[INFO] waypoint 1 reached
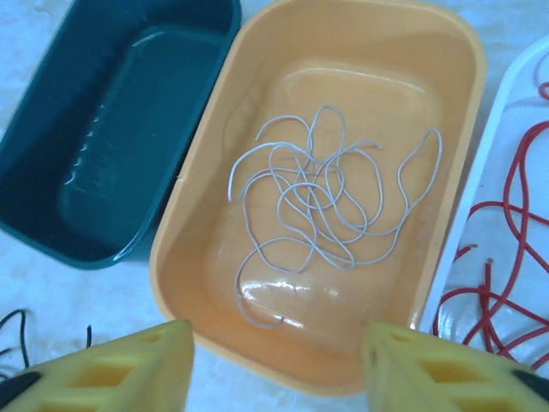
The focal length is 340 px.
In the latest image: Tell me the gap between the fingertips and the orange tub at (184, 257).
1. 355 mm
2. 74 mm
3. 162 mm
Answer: 3
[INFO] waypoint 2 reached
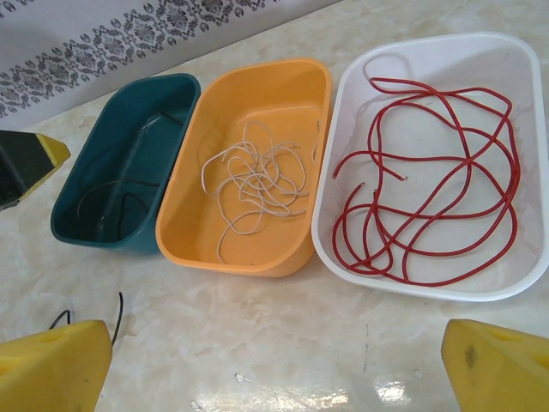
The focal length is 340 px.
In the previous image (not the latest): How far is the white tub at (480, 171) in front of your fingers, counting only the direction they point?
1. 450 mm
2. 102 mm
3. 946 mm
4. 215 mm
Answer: 2
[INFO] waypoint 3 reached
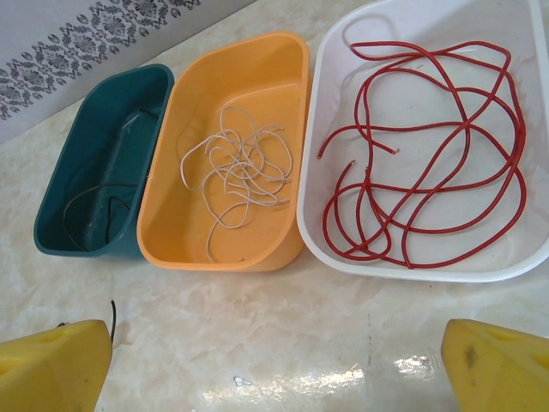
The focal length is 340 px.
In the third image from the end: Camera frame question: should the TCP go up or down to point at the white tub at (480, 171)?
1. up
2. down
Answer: 1
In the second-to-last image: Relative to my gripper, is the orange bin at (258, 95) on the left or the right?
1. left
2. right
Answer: 1
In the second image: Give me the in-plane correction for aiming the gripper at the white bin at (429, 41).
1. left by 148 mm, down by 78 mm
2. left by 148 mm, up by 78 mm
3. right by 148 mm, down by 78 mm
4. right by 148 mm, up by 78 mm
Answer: 4
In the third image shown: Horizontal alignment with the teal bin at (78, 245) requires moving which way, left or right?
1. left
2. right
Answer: 1
